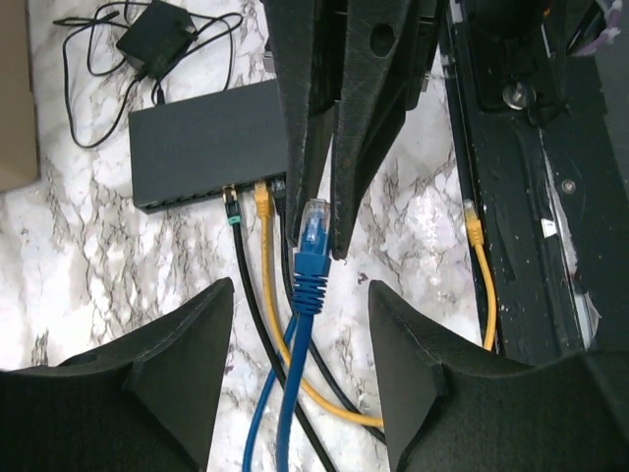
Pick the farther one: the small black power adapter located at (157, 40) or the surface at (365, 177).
The small black power adapter located at (157, 40)
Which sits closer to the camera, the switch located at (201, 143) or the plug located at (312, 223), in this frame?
The plug
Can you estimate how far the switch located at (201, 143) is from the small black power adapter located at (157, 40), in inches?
Around 5.0 inches
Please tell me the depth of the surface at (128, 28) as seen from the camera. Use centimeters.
Around 42.8 centimeters
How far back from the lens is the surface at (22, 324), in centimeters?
Around 34.4 centimeters
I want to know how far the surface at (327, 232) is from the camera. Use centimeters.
Around 15.0 centimeters
